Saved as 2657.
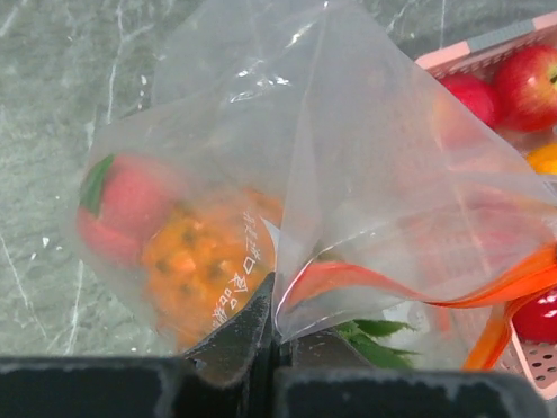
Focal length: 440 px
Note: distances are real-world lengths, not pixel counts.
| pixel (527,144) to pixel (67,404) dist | 51.9 centimeters. |
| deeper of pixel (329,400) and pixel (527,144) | Pixel (527,144). |
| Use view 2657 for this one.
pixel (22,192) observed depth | 32.8 centimeters. |
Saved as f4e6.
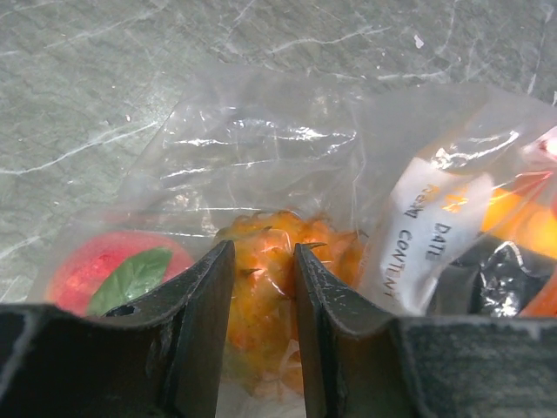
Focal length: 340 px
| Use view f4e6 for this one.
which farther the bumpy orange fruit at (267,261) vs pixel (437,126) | Pixel (437,126). |
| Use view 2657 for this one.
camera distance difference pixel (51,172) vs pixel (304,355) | 25.5 centimeters. |
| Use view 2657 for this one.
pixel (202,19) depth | 37.0 centimeters. |
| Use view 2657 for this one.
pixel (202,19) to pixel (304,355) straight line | 34.9 centimeters. |
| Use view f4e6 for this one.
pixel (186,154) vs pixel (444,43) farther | Pixel (444,43). |
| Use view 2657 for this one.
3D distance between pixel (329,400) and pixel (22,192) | 35.2 centimeters. |
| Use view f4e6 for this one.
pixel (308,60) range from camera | 27.6 centimeters. |
